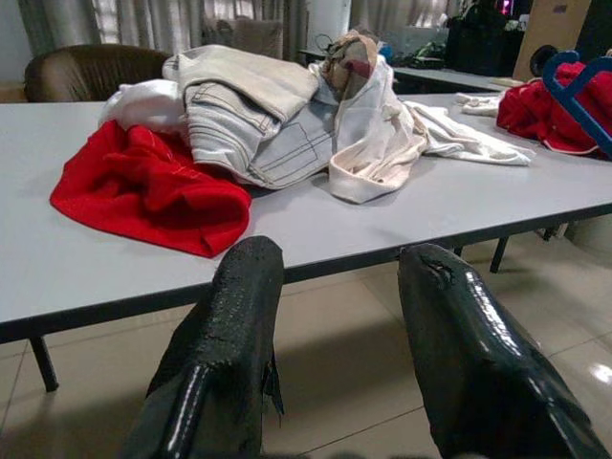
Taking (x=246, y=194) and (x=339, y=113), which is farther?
(x=339, y=113)

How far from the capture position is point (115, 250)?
0.33 meters

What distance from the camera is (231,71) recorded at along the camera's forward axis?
0.47 metres

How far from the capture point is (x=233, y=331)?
6.2cm

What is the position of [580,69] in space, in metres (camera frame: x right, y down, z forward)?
(0.470, -0.276, 0.677)

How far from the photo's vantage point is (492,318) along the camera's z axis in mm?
64

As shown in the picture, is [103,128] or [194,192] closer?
[194,192]

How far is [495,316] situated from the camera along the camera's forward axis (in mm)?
65

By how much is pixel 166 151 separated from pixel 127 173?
44mm

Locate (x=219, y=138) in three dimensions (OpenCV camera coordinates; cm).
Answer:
(-8.6, -8.6, 37.3)

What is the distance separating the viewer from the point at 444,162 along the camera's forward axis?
580mm

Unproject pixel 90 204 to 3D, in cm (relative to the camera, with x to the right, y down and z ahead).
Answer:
(-21.0, -2.3, 37.3)

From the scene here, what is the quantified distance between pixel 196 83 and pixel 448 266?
40.0 cm

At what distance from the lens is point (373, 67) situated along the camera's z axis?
0.48 metres

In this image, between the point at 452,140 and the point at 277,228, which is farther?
the point at 452,140

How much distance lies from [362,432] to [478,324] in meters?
1.01

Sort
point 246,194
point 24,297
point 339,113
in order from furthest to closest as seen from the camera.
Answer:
point 339,113, point 246,194, point 24,297

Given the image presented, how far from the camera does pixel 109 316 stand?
0.912ft

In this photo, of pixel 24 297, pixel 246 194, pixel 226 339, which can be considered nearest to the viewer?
pixel 226 339

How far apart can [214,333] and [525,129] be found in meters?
0.81

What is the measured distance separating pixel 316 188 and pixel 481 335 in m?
0.40

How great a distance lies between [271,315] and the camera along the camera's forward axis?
8.2 centimetres

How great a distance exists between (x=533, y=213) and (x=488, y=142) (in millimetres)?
212
